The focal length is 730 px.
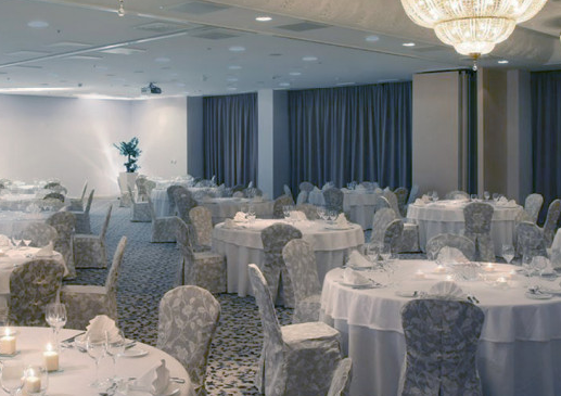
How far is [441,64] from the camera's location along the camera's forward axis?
13.8 meters

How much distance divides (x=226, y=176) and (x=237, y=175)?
18.5 inches

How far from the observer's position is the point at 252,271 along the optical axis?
4849 millimetres

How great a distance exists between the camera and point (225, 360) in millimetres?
6114

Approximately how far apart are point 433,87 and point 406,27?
565 centimetres

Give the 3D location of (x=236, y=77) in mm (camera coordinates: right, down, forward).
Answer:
(-1025, -2773, 16538)

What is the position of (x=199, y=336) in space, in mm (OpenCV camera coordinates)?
(-442, 746, 3972)

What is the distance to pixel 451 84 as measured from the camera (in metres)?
14.5

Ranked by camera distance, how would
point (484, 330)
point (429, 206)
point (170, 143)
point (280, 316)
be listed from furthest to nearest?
point (170, 143)
point (429, 206)
point (280, 316)
point (484, 330)

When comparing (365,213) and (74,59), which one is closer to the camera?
(74,59)

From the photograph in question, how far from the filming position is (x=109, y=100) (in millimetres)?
24504

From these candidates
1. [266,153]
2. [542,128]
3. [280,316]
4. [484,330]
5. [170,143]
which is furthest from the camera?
[170,143]

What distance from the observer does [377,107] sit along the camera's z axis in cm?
1888

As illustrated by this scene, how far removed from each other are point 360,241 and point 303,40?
3.17 m

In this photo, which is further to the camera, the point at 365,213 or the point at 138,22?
the point at 365,213

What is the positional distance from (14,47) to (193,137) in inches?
473

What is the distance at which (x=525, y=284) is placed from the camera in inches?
209

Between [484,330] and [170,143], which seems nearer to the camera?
[484,330]

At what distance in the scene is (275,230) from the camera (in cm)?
766

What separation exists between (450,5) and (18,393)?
395cm

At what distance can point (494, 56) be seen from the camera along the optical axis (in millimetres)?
11954

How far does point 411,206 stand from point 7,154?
14.4 m

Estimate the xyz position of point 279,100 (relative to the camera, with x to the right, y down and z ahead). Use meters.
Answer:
(-0.03, -2.75, 20.25)
